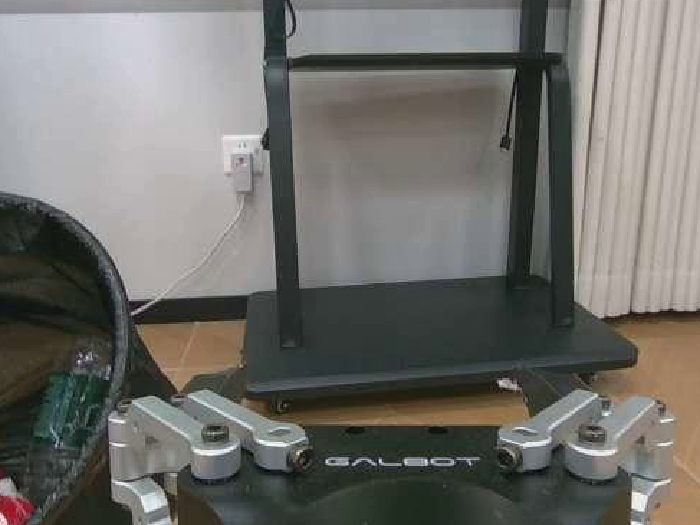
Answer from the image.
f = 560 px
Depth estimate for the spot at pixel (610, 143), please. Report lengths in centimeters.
114.9 centimeters

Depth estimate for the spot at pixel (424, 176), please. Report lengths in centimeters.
129.3 centimeters

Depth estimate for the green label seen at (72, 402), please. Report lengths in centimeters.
38.6 centimeters

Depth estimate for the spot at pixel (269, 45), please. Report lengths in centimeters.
104.8 centimeters

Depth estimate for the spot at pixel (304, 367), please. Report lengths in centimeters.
95.1 centimeters

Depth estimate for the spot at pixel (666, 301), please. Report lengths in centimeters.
126.5 centimeters

